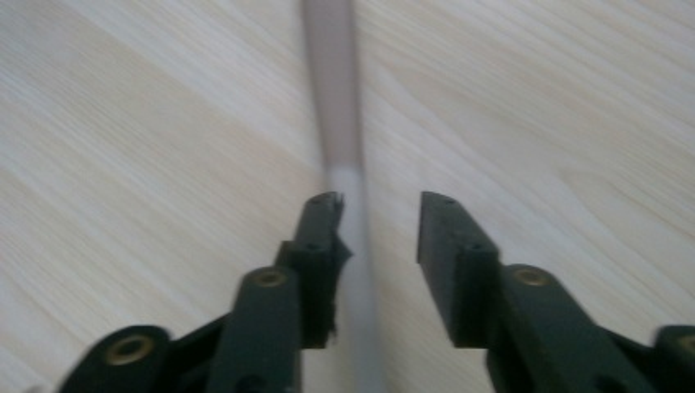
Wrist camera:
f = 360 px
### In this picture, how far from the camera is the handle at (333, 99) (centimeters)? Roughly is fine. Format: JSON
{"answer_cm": 18}

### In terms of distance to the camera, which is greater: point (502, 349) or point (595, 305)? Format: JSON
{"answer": "point (595, 305)"}

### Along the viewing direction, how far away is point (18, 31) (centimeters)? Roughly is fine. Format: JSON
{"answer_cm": 19}

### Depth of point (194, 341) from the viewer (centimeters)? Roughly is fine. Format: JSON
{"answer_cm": 6}

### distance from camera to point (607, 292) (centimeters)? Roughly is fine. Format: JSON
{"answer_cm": 16}

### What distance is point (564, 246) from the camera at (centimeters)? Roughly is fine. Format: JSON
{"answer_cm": 16}

